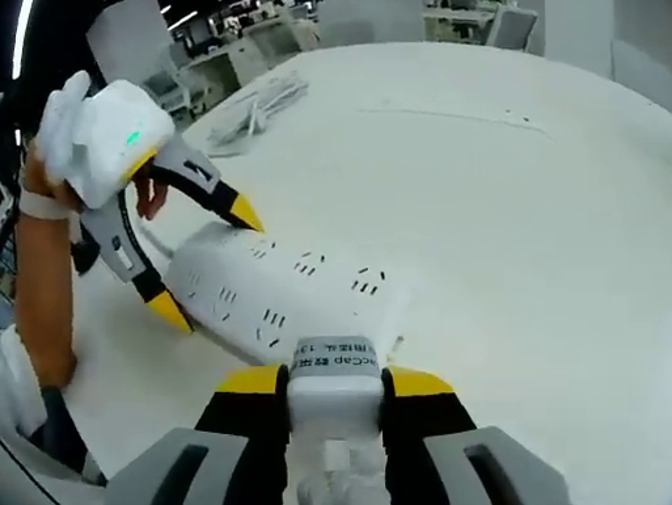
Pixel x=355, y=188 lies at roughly 11 inches from the camera.
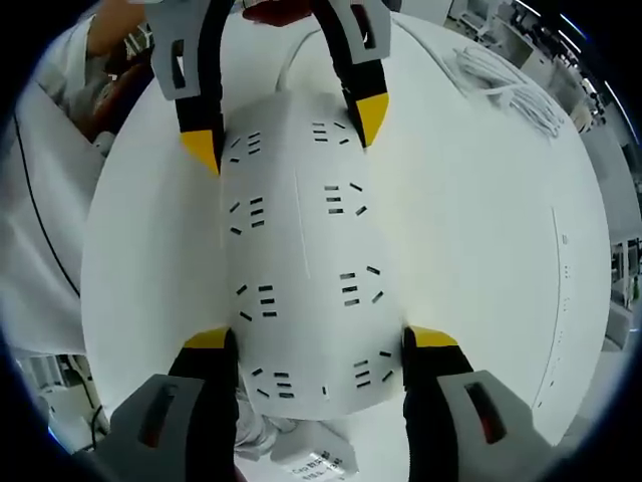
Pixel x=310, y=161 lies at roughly 4 inches from the camera.
